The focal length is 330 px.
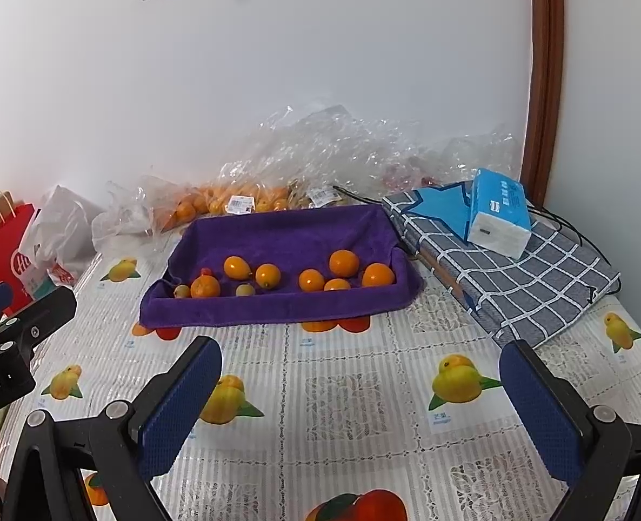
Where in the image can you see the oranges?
(344, 263)

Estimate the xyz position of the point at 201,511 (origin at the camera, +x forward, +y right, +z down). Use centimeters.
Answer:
(21.9, -11.3, 22.1)

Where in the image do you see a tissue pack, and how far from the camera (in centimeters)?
(498, 213), 40.8 centimeters

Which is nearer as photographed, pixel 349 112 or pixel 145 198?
pixel 145 198

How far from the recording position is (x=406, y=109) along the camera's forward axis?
0.61m

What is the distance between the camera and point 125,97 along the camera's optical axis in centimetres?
58.1

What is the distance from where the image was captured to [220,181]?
0.65 m

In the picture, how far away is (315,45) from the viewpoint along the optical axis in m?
0.54

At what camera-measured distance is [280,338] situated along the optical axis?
386 mm

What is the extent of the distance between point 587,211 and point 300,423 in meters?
0.65

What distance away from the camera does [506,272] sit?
0.40 metres

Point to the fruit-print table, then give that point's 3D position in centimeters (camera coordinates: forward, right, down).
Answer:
(355,419), at (28.9, 3.0, 15.1)

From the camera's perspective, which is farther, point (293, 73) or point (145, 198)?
point (293, 73)

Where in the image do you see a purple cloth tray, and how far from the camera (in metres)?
(274, 308), 0.392 metres

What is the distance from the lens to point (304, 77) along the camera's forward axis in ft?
1.91

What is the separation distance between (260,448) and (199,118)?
617mm

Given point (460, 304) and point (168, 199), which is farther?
point (168, 199)

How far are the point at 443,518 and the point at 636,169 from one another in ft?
1.95

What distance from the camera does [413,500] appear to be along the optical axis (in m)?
0.21

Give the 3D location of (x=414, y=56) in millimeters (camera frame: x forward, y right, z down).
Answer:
(549, 176, -404)

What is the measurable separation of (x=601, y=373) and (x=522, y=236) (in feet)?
0.72
